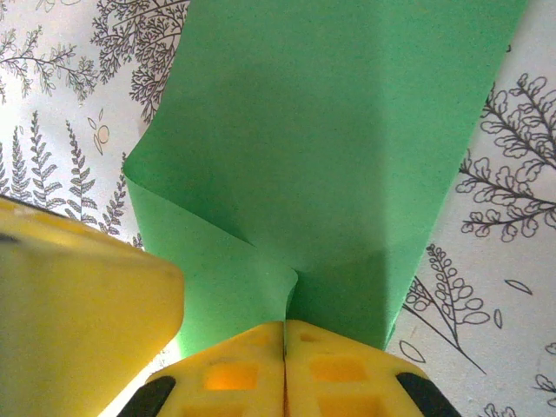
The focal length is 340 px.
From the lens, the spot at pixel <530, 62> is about seven centimetres away.
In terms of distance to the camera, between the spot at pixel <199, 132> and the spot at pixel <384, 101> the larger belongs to the spot at pixel <199, 132>.
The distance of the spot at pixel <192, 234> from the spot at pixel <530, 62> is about ten centimetres.
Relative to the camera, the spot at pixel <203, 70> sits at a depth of eleven centimetres.
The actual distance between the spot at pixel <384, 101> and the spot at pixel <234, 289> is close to seven centimetres.
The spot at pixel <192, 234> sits eleven centimetres from the camera.
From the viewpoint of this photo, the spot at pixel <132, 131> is thirteen centimetres away.
